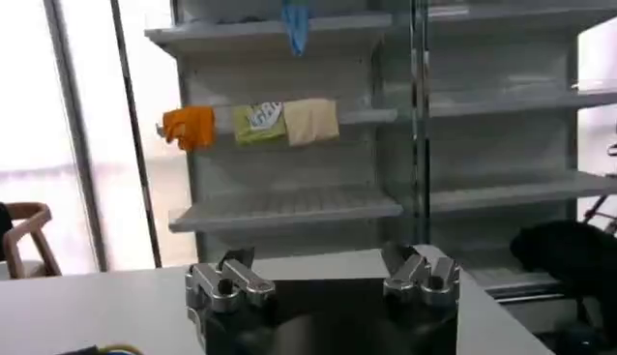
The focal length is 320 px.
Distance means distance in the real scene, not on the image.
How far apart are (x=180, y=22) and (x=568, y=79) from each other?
6.316 feet

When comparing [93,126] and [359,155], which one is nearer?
[359,155]

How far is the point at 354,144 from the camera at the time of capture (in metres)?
1.569

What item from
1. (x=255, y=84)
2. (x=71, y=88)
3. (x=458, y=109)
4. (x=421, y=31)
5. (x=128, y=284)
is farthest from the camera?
(x=71, y=88)

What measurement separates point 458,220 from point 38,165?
235.1 cm

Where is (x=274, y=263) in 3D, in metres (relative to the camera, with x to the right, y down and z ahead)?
(-0.073, 0.182, 0.675)

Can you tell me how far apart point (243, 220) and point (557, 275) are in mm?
1233

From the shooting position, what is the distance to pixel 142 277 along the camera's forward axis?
0.661 m

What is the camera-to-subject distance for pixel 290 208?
51.18 inches

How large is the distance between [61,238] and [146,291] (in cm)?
178.1

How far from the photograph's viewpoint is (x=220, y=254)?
5.294 ft

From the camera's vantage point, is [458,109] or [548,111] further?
[548,111]

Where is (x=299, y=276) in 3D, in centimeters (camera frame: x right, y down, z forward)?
(-1.8, 19.0, 61.3)

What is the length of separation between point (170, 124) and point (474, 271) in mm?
1396

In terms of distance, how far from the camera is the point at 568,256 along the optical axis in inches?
46.88

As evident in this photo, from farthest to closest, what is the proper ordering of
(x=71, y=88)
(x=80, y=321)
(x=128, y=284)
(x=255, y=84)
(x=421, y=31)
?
(x=71, y=88)
(x=255, y=84)
(x=421, y=31)
(x=128, y=284)
(x=80, y=321)

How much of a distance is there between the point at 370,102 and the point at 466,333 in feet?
4.167

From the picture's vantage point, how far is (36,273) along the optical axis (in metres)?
1.505

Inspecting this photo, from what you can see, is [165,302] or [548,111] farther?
[548,111]

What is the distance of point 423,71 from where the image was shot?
1.063m

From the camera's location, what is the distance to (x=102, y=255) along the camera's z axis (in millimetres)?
1902

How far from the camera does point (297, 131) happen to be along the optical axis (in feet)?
3.847

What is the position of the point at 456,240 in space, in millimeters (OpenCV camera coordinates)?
(751, 317, 1599)
